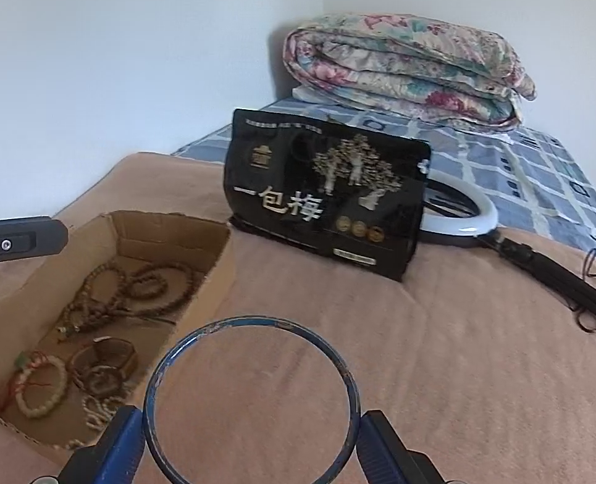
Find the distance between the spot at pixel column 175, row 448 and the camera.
Depth: 234 mm.
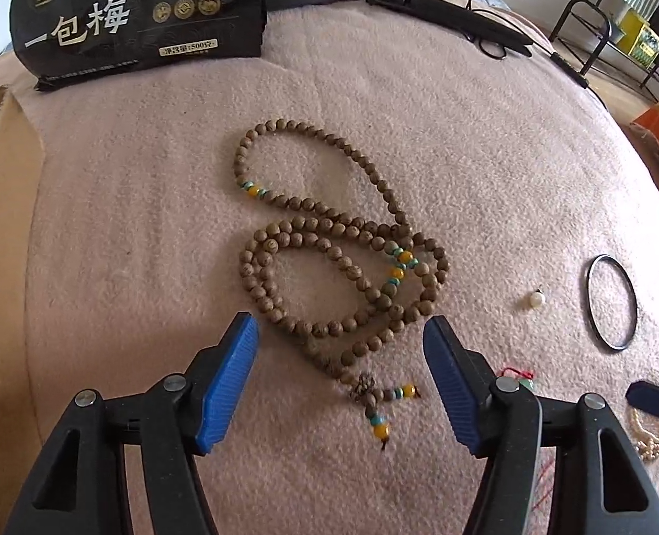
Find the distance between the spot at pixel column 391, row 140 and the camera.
Depth: 181 mm.
